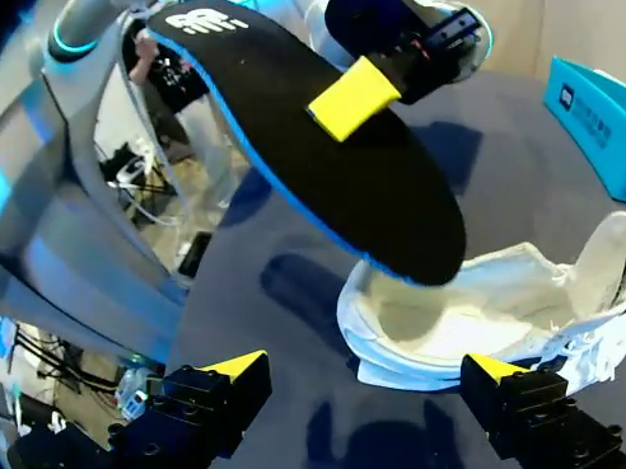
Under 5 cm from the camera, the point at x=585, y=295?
no
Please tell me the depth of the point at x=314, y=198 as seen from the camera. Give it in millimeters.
97 mm
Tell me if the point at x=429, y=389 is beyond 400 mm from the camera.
no
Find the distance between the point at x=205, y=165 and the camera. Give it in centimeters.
143.2 cm
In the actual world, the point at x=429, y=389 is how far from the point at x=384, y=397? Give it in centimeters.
4.0 cm
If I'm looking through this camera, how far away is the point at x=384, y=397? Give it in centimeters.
19.5 cm
